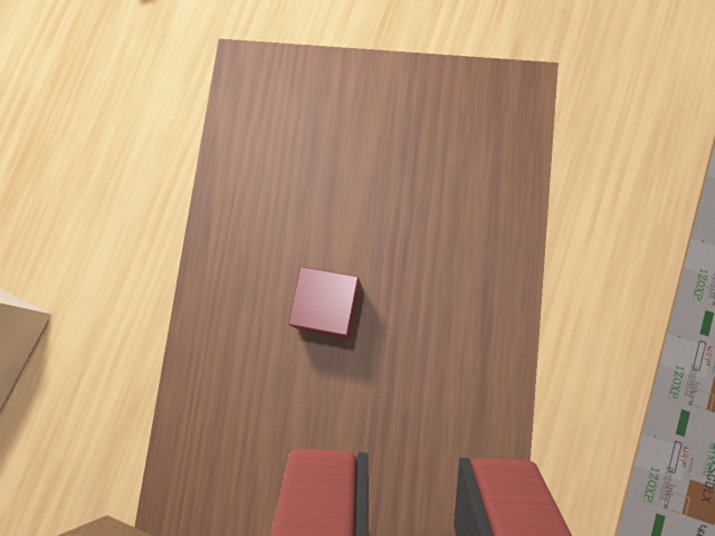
In the comparison between the cube @ (325, 303) and the surface at (688, 412), the closer to the camera is the cube @ (325, 303).
From the look of it, the surface at (486, 218) is 41.4 cm from the camera.
From the cube @ (325, 303) to the surface at (465, 432) it is 11.6 cm.
The vector from the surface at (711, 206) to the surface at (5, 209) has a length of 99.7 cm.
The image puts the surface at (711, 206) at a depth of 103.0 cm.
From where the picture was taken, the surface at (5, 209) is about 44.1 cm away.
Going straight from the surface at (339, 193) to the surface at (688, 412) covers 79.7 cm.
